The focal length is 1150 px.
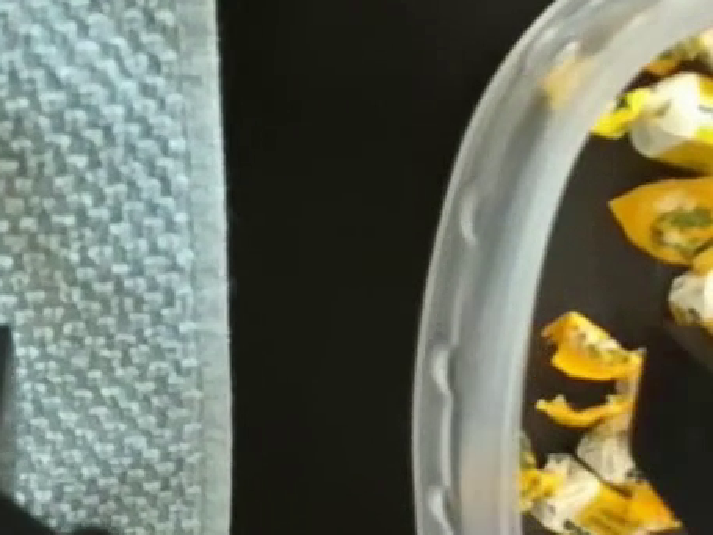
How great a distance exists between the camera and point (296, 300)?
22.1 cm

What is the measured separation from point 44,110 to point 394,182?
67mm

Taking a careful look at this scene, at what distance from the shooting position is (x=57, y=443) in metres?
0.214

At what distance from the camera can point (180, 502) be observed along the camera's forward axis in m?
0.228

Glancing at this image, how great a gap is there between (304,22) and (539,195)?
0.193ft

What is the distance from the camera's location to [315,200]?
0.215 m

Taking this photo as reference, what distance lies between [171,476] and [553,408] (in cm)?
7.6

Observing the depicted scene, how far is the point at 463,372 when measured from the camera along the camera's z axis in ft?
0.579

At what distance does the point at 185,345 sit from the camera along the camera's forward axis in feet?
0.708

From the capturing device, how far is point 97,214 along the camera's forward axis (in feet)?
0.655

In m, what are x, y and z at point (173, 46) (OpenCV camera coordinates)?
(-0.031, -0.038, 0.194)

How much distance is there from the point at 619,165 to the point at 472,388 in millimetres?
71

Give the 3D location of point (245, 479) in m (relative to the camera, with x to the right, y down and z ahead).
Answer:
(-0.023, 0.043, 0.233)

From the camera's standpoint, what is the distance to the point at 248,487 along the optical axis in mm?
234

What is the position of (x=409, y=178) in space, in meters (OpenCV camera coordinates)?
(0.009, -0.016, 0.219)

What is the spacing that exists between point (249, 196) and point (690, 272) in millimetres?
87

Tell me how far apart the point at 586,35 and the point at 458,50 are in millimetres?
49

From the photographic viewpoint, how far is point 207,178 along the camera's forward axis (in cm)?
20.5
